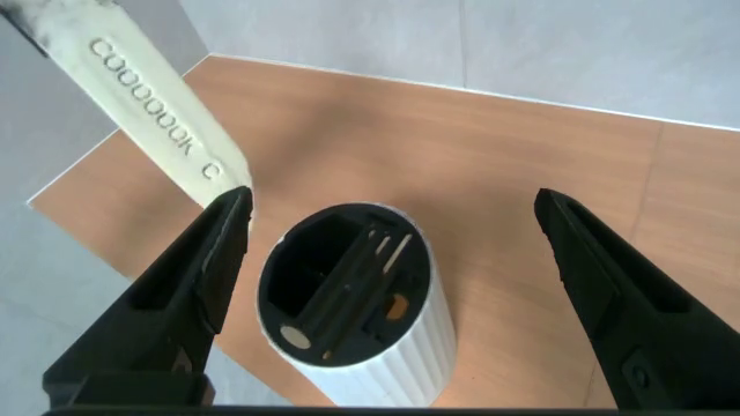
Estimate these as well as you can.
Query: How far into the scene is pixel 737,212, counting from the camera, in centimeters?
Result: 48.4 cm
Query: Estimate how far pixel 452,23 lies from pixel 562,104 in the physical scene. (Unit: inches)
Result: 9.4 in
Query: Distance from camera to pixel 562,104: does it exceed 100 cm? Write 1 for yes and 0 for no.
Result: 0
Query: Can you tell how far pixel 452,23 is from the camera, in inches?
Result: 25.8 in
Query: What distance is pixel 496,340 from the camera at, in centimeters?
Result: 45.7 cm
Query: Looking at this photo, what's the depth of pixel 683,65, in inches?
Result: 20.5 in
